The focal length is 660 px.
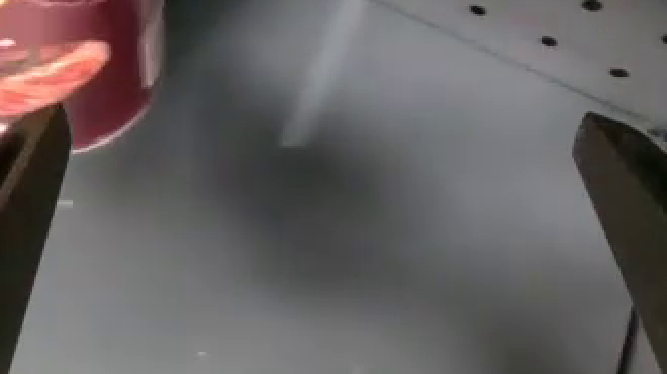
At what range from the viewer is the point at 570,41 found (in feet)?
0.70

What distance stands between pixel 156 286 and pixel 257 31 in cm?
9.0

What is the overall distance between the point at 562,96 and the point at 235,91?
11.5 cm

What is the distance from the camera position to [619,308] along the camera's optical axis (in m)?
0.23

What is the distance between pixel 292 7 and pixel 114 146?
0.08 meters

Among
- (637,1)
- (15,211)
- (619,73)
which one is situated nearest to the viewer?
(15,211)

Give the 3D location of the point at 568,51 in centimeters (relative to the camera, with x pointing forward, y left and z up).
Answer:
(21.9, -7.6, 4.4)

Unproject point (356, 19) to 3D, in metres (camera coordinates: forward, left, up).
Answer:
(0.229, -0.008, 0.058)

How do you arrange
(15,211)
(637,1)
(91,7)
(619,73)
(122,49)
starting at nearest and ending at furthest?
(15,211)
(91,7)
(122,49)
(637,1)
(619,73)

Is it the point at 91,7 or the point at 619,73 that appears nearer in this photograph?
the point at 91,7

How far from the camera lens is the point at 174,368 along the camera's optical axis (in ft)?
0.64

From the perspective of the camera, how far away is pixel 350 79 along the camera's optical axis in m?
0.22

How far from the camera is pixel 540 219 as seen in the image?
0.23 metres

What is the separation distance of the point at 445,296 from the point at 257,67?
0.10m

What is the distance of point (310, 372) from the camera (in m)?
0.20

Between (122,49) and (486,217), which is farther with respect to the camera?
(486,217)

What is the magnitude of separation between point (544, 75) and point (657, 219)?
14.3cm

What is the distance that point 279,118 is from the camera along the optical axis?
0.712 feet

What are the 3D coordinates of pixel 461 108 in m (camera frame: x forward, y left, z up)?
(0.230, -0.044, 0.027)

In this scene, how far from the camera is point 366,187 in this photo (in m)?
0.22

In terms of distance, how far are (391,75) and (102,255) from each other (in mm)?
112

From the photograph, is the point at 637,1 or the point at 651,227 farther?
the point at 637,1

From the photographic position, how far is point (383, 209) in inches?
8.57
